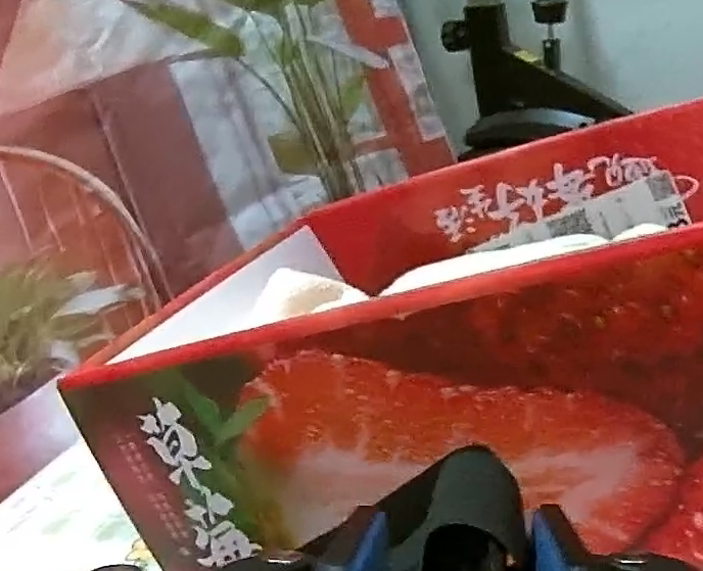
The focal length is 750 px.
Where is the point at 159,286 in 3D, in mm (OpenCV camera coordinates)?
(-212, -1, 825)

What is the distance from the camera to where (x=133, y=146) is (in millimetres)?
814

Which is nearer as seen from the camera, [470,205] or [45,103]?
[470,205]

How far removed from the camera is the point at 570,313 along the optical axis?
0.19m

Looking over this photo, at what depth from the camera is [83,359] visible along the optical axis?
75.7 cm

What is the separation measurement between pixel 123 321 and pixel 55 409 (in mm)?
120

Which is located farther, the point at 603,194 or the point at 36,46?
the point at 36,46

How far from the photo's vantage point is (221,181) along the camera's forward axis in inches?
34.84

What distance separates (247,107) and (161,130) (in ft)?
0.41

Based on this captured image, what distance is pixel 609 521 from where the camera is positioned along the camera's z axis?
21.2 cm

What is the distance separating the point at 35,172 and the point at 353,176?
43.1 cm

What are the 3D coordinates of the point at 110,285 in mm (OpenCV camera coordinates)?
(-257, -3, 787)

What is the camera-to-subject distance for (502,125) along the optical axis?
1161 mm

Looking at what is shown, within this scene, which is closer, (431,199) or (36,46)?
(431,199)

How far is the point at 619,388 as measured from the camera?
194mm

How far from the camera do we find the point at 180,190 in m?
0.85

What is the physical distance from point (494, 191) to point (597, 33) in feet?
3.33

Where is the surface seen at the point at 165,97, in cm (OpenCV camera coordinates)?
(-21.7, -21.5, 84.2)

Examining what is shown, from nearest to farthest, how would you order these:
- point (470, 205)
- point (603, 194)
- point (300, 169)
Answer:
point (603, 194) < point (470, 205) < point (300, 169)

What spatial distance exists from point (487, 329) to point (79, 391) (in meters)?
0.19

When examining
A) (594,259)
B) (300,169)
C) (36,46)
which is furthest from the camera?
(300,169)

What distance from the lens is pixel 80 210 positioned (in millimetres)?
767

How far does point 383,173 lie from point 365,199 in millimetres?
582
